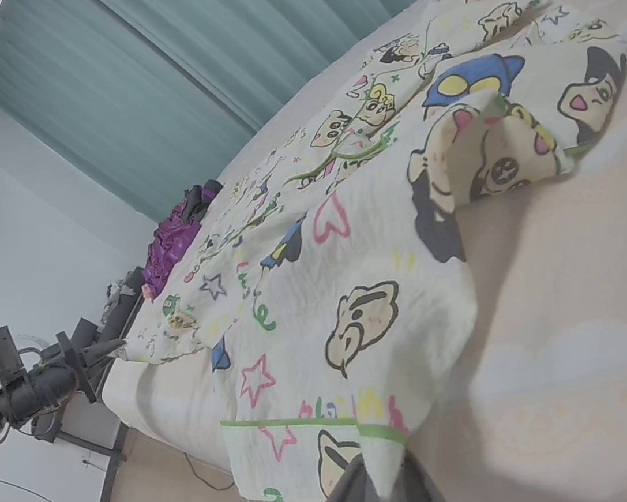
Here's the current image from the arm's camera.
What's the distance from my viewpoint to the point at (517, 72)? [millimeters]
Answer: Looks like 106 mm.
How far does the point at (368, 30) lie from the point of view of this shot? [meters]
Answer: 1.34 m from the camera.
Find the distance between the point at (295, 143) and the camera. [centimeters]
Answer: 45 cm or so.
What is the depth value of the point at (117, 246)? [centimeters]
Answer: That's 256 cm.
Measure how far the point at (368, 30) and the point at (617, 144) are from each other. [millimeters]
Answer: Around 1662 mm.
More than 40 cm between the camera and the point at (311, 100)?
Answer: Yep.
